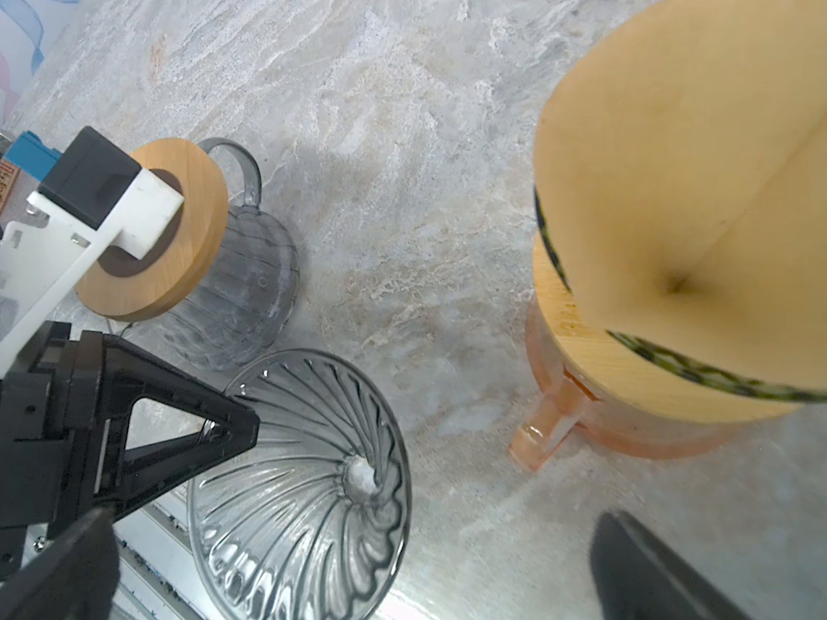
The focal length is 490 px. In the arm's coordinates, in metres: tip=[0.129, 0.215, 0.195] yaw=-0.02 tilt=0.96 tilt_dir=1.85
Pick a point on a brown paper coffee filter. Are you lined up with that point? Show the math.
Brown paper coffee filter: at (789, 165)
Spot straight below the gripper: (493, 513)
Gap right in the picture ≈ 0.110 m
Gap up in the picture ≈ 0.085 m
Picture right, in the arm's axes = (cos(yaw), sin(yaw)) = (cos(-0.02), sin(-0.02)) = (1.000, -0.020)
Picture up, in the arm's axes = (-sin(yaw), cos(yaw)) = (0.020, 1.000)
Move = gap right × picture right + gap up × picture up = 0.110 × (1.000, -0.020) + 0.085 × (0.020, 1.000) = (0.112, 0.083) m
Goal = tip + move = (0.129, 0.215) + (0.112, 0.083) = (0.241, 0.298) m
Length of the move = √(0.112² + 0.083²) = 0.139 m
Lined up (within 0.02 m)? 0.139 ≥ 0.02, so no
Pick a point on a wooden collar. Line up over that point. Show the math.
Wooden collar: at (202, 200)
Spot straight below the gripper: (493, 513)
Gap right in the picture ≈ -0.116 m
Gap up in the picture ≈ 0.139 m
Picture right, in the arm's axes = (cos(yaw), sin(yaw)) = (cos(-0.02), sin(-0.02)) = (1.000, -0.020)
Picture up, in the arm's axes = (-sin(yaw), cos(yaw)) = (0.020, 1.000)
Move = gap right × picture right + gap up × picture up = -0.116 × (1.000, -0.020) + 0.139 × (0.020, 1.000) = (-0.113, 0.141) m
Goal = tip + move = (0.129, 0.215) + (-0.113, 0.141) = (0.016, 0.356) m
Length of the move = √((-0.113)² + 0.141²) = 0.181 m
Lined up already (within 0.02 m)? 0.181 ≥ 0.02, so no
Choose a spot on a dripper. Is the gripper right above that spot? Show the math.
Dripper: at (300, 503)
Spot straight below the gripper: (493, 513)
Gap right in the picture ≈ -0.089 m
Gap up in the picture ≈ 0.005 m
Picture right, in the arm's axes = (cos(yaw), sin(yaw)) = (cos(-0.02), sin(-0.02)) = (1.000, -0.020)
Picture up, in the arm's axes = (-sin(yaw), cos(yaw)) = (0.020, 1.000)
Move = gap right × picture right + gap up × picture up = -0.089 × (1.000, -0.020) + 0.005 × (0.020, 1.000) = (-0.089, 0.007) m
Goal = tip + move = (0.129, 0.215) + (-0.089, 0.007) = (0.040, 0.222) m
Length of the move = √((-0.089)² + 0.007²) = 0.089 m
Lined up (within 0.02 m)? 0.089 ≥ 0.02, so no
